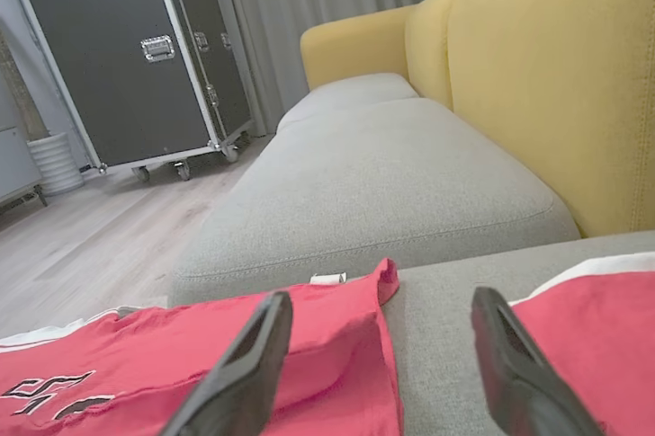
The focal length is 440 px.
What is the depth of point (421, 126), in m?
0.957
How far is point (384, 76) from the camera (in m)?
2.234
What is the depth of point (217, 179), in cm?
243.9
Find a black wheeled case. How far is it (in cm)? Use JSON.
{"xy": [133, 45], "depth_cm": 220.4}
